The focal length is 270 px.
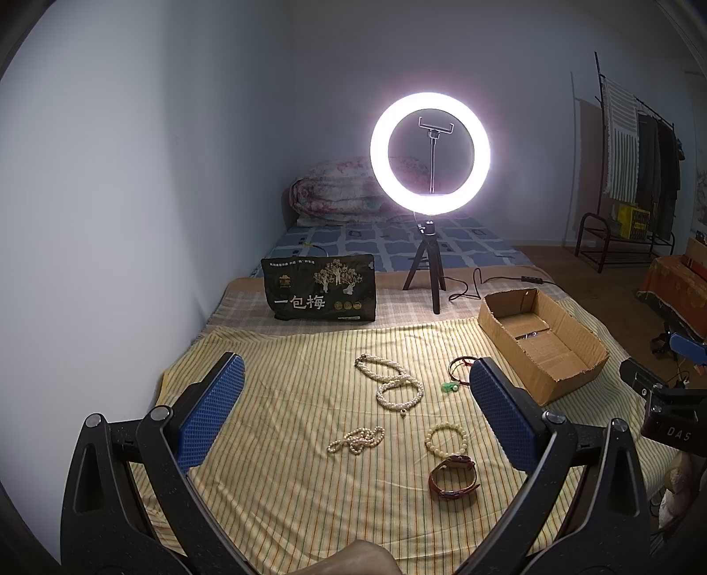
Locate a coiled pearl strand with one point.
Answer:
(400, 393)

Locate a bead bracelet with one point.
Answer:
[446, 438]

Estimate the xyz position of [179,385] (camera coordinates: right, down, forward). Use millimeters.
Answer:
(-317, 195, 394)

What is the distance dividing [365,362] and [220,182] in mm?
614

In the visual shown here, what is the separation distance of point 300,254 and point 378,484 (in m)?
0.87

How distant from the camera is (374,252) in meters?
0.99

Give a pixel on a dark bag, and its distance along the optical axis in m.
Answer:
(321,289), 0.566 m

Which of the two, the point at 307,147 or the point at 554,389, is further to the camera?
the point at 307,147

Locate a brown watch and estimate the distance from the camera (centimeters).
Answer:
(454, 477), 25.9 centimeters

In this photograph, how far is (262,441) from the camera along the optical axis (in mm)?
320

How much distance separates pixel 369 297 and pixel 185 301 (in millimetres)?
404

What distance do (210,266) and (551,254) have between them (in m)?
2.22

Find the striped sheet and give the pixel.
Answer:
(283,487)

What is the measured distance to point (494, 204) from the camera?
178.9 centimetres

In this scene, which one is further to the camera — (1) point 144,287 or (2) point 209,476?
(1) point 144,287

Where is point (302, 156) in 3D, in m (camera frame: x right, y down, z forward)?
(-0.335, -0.798, 1.643)

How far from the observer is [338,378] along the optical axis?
43.4 cm

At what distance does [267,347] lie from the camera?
50.4cm

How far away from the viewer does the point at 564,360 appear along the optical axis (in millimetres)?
388

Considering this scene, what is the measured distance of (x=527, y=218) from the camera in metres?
1.82

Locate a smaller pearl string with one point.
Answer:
(356, 439)

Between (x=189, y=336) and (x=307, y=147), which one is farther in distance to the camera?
(x=307, y=147)

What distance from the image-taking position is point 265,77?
919 mm
